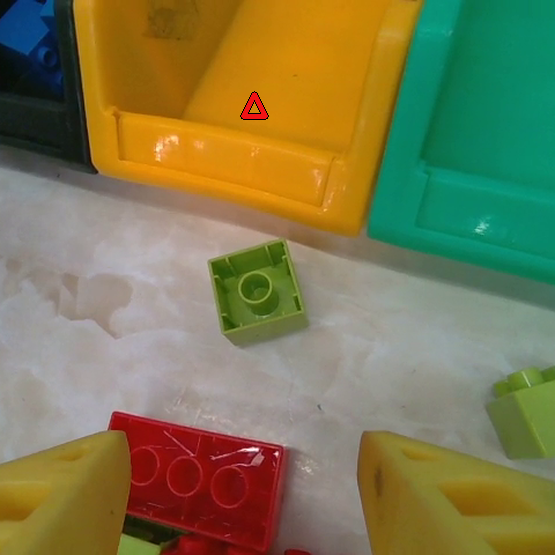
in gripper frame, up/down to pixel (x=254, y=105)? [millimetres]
up by 53

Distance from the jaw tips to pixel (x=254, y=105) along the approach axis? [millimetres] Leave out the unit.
176

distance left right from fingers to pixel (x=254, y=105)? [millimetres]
right by 7

